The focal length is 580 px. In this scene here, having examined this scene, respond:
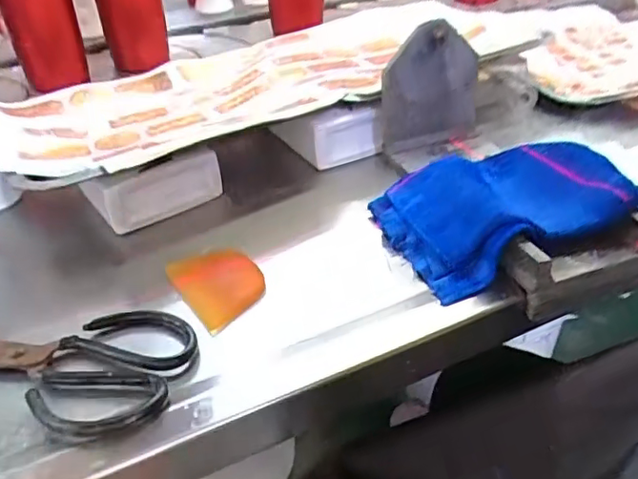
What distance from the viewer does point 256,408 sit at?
34.1cm

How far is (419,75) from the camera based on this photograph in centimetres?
54.8

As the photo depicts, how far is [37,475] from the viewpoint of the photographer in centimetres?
31.0

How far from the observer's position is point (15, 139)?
1.764 ft

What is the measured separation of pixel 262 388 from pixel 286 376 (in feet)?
0.05

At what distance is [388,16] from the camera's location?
33.57 inches

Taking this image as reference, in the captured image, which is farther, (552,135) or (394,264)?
(552,135)

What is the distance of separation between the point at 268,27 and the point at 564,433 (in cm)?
78.4

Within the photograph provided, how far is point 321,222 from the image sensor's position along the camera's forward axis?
1.688 feet

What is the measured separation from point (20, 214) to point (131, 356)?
0.26m

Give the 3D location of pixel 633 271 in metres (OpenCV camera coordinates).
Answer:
(0.221, 0.022, 0.409)

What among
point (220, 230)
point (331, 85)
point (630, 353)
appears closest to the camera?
point (630, 353)

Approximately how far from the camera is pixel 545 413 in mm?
418

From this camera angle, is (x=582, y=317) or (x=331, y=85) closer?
(x=582, y=317)

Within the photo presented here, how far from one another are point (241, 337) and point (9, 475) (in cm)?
15.5

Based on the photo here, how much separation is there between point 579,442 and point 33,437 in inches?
13.96

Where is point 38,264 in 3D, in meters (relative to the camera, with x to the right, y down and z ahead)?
(-0.237, 0.021, 0.493)

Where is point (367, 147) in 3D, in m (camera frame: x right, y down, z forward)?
(0.049, -0.093, 0.592)

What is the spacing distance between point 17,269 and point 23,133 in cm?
13.8

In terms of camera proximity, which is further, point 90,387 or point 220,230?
point 220,230

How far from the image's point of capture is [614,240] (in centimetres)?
41.9

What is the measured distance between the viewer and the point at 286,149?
24.20 inches

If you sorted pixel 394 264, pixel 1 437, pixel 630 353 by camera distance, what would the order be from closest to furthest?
pixel 1 437, pixel 630 353, pixel 394 264
